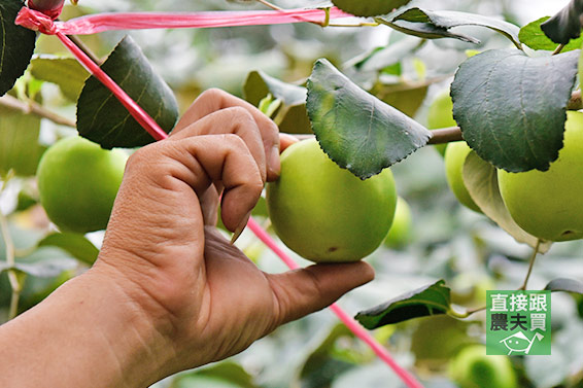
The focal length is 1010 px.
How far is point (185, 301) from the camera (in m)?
0.492
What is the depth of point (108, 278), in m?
0.488
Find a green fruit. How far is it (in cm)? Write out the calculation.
Location: (329, 206)
Opposite edges: (269, 183), (385, 234)
Size in the image = sqrt((385 - 269)^2 + (234 - 183)^2) = 127 px
Actual size: about 6.5 cm
Distance = focal length * actual size / size in the image = 1010 * 6.5 / 127 = 51.7 cm
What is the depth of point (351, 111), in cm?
47.5
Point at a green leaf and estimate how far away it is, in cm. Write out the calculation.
Location: (445, 24)
Opposite edges: (375, 19), (519, 30)
Size in the image = sqrt((519 - 375)^2 + (30 - 19)^2) = 144 px
Actual size: about 7.2 cm
Distance = focal length * actual size / size in the image = 1010 * 7.2 / 144 = 50.5 cm
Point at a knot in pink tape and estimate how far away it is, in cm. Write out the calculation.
Location: (36, 21)
Opposite edges: (19, 14), (57, 30)
Size in the image = sqrt((57 - 19)^2 + (30 - 14)^2) = 41 px
Actual size: about 2.1 cm
Distance = focal length * actual size / size in the image = 1010 * 2.1 / 41 = 51.7 cm
